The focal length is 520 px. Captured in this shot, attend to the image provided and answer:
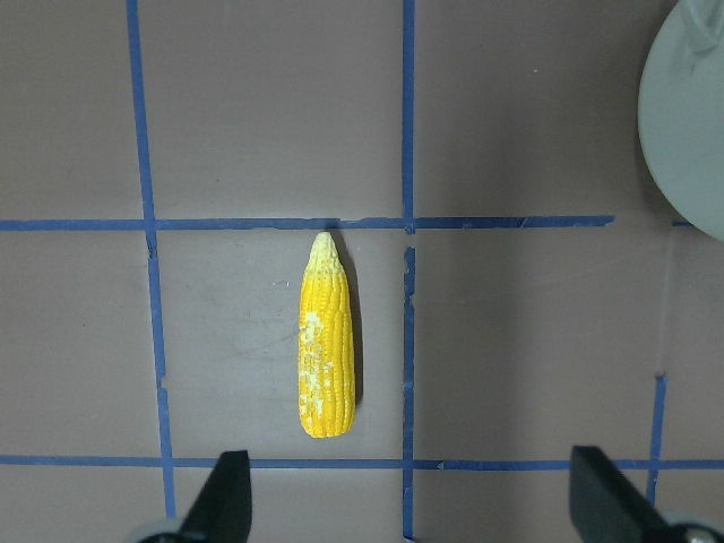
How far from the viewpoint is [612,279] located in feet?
1.575

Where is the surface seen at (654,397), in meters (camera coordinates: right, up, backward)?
(0.275, -0.118, -0.499)

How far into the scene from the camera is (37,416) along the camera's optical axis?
1.703 ft

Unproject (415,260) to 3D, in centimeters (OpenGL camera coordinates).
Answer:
(4.7, 1.2, -48.2)

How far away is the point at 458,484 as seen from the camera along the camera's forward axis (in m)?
0.519

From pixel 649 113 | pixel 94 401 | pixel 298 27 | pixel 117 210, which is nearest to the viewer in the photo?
pixel 649 113

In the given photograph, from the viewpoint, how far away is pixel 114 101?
464 millimetres

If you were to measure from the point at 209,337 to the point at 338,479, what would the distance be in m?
0.189

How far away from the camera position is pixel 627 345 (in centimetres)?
49.1

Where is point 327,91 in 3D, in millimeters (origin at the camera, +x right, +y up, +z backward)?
(-33, 159, -458)

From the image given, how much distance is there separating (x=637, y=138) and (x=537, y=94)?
3.78 inches

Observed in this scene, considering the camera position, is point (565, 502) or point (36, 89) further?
point (565, 502)

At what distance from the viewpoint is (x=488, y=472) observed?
51.6cm

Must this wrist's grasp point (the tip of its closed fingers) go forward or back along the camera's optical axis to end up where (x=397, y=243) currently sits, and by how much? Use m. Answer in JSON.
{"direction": "forward", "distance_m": 0.320}

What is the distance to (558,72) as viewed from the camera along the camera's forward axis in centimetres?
45.0

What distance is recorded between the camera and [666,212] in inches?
18.43

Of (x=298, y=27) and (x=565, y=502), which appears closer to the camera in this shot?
(x=298, y=27)

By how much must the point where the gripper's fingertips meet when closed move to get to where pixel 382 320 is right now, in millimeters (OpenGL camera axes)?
(4, 13, -333)

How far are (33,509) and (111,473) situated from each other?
3.78 inches

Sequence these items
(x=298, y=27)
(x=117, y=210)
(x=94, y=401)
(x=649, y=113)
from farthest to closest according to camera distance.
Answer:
(x=94, y=401) > (x=117, y=210) > (x=298, y=27) > (x=649, y=113)

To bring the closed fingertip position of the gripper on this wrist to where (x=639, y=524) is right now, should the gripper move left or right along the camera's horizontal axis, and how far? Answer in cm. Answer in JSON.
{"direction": "right", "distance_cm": 4.5}

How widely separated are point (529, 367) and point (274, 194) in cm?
28.8

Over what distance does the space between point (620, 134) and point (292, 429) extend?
406 millimetres

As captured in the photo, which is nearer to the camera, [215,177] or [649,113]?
[649,113]

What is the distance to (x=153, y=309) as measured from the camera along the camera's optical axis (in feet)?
1.630

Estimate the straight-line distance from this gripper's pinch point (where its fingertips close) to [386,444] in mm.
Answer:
371

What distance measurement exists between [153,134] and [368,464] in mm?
371
